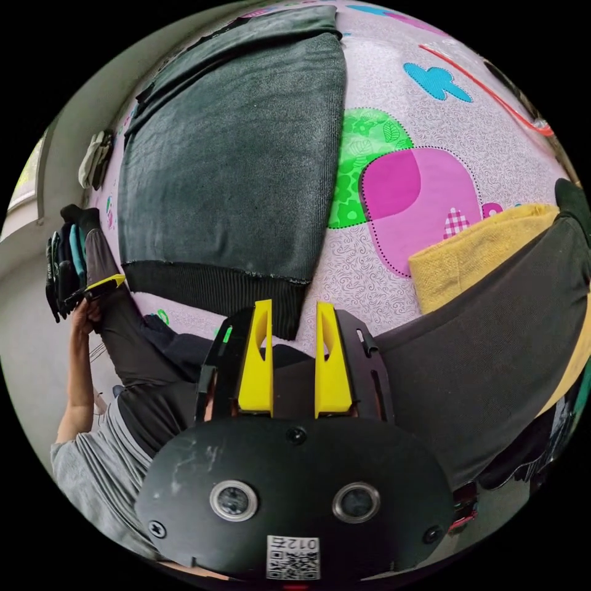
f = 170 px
Operator: Can you measure the point at [188, 249] to the point at [169, 313], in m?
Robot: Roughly 0.186 m
Operator: Give the depth of the point at [189, 362] relative to the camera. Measure in m.
Robot: Roughly 0.272 m
Operator: Estimate the camera's range to the point at [174, 409]. Measure in m.
Robot: Roughly 0.245 m
Operator: How much distance lies between the point at [411, 261] and the point at [399, 210], point to point, in m?
Robot: Roughly 0.056 m
